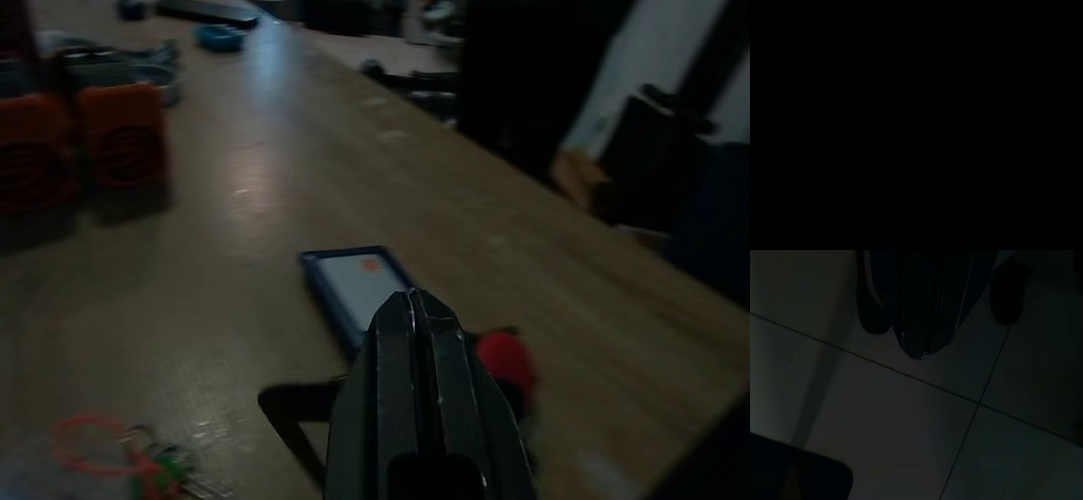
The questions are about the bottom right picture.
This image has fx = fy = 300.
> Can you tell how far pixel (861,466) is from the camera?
641 mm, roughly.
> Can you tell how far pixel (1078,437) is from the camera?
720 mm, roughly.
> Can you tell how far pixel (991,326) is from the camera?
648 mm, roughly.
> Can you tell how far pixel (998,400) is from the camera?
674 mm, roughly.
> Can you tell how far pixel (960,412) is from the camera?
662 mm, roughly.
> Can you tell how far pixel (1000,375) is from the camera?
667 mm, roughly.
